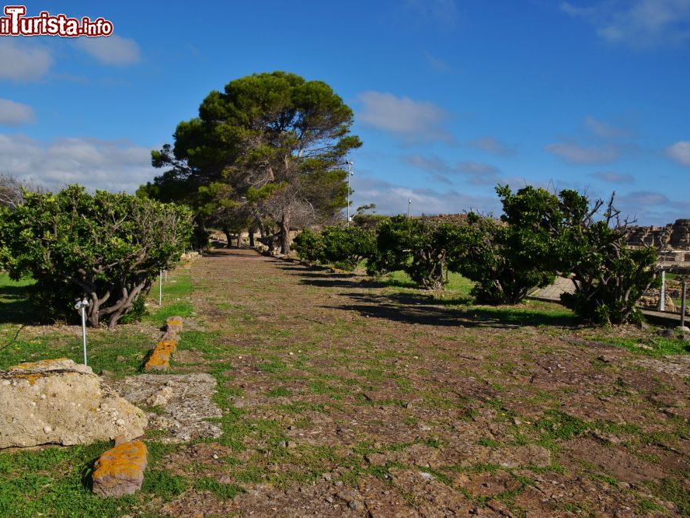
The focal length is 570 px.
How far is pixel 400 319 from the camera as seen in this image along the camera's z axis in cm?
1323

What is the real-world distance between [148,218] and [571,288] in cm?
1726

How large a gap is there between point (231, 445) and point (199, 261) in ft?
106

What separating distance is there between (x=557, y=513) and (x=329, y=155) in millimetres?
40854

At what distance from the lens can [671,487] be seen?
451 centimetres

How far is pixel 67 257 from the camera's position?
31.8ft

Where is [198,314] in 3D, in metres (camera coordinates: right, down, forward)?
(-3.34, 1.27, 12.97)

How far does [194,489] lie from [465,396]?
3.63 meters

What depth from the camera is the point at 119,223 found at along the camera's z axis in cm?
1056

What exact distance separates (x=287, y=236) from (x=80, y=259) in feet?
117

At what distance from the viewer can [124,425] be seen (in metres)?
5.07

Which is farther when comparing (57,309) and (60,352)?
(57,309)

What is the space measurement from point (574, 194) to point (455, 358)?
555 cm

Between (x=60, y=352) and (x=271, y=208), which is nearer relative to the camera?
(x=60, y=352)

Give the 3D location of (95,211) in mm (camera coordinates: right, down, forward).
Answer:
(-4879, -921, 11145)

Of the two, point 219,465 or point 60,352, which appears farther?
point 60,352

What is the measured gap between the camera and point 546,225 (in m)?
12.6

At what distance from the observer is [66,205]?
35.3 ft

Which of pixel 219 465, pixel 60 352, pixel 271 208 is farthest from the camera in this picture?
pixel 271 208

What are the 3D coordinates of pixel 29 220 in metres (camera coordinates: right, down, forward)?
(-5.55, -0.68, 9.99)

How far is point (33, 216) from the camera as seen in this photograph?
1002 cm

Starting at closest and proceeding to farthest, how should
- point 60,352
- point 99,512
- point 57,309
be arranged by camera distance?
point 99,512
point 60,352
point 57,309

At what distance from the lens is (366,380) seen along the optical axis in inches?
291
